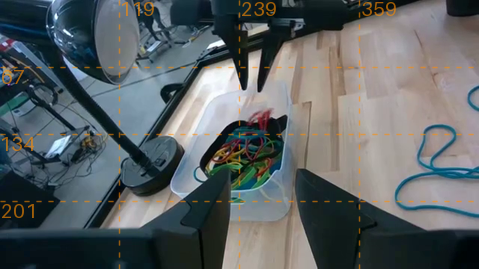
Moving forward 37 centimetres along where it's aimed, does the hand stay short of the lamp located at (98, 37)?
Nope.
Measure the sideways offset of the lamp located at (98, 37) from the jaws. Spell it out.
Seventeen centimetres to the left.
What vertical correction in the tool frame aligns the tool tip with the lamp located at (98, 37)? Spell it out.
Seven centimetres up.
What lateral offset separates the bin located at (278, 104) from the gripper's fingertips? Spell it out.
Six centimetres to the right.
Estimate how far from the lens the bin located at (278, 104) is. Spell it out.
Forty-six centimetres.
